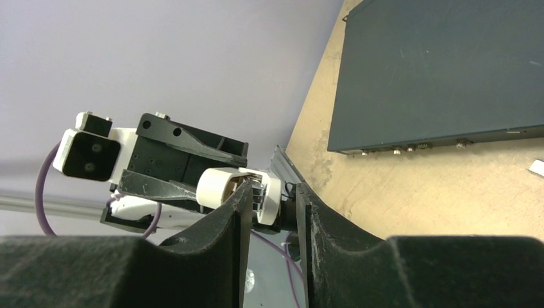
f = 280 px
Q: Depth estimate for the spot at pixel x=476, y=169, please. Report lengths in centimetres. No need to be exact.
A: 31 cm
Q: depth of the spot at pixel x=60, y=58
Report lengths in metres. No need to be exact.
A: 0.60 m
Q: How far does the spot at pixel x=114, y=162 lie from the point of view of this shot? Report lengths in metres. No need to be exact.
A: 0.26 m
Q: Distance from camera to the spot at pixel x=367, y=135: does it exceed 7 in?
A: Yes
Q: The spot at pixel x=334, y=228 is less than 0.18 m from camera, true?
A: Yes
